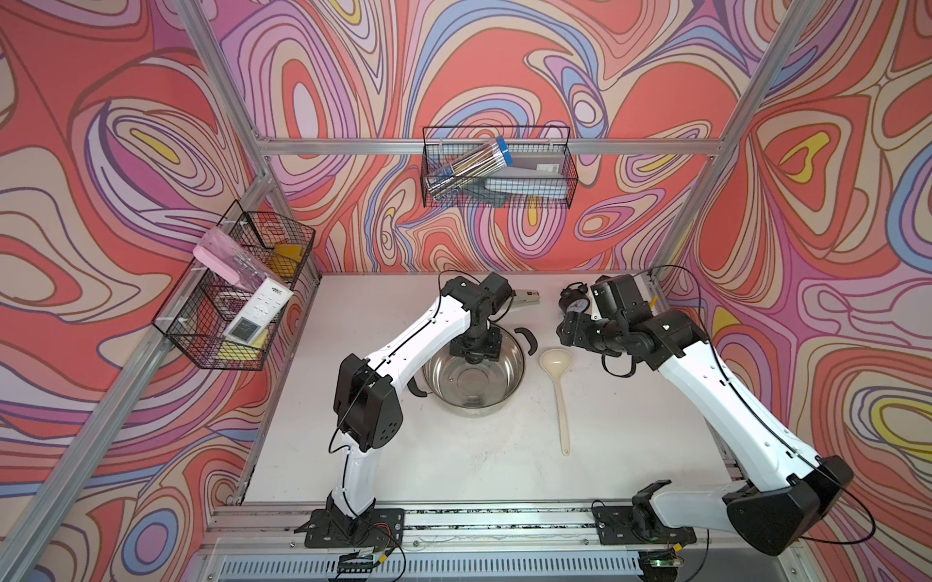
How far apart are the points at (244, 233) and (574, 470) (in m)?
0.941
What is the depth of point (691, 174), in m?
0.993
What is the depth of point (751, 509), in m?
0.427
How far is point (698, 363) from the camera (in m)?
0.468
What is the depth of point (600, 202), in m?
1.070
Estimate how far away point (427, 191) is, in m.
0.827
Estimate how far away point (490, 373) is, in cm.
98.6
